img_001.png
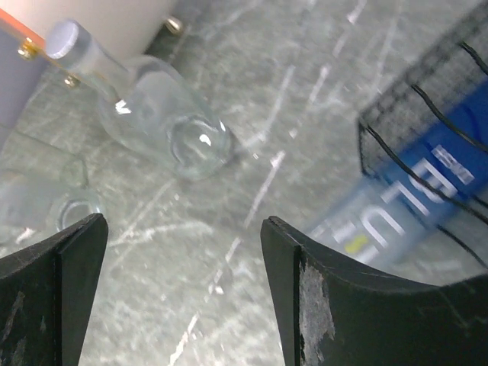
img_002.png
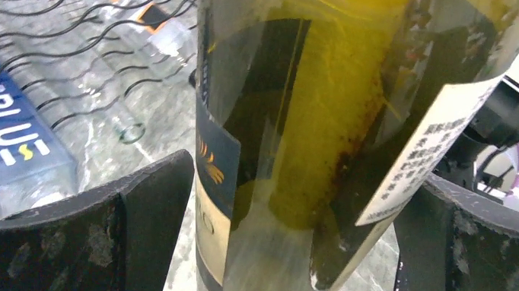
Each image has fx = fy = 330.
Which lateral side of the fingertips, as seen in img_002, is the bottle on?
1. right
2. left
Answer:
2
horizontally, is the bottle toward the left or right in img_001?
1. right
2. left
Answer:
2
